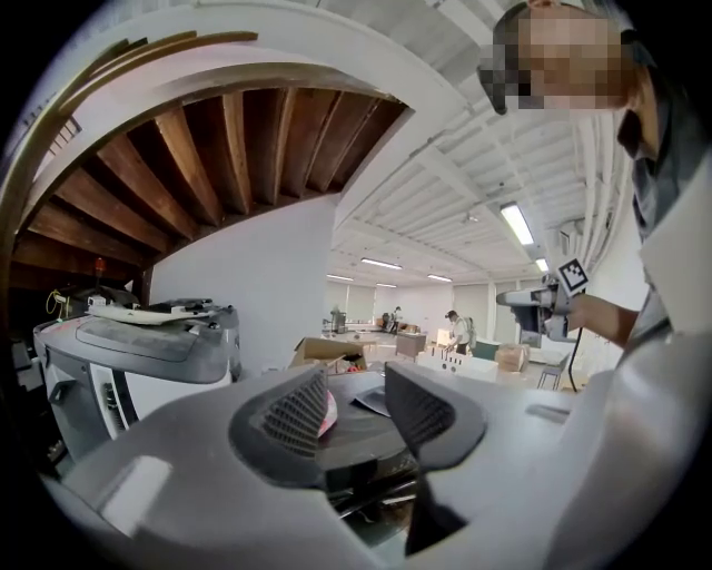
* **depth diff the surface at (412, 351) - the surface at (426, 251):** 0.79 meters
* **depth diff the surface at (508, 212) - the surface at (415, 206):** -0.79 meters
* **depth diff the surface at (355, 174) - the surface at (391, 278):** -4.12 meters
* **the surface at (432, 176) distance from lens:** 1.51 meters
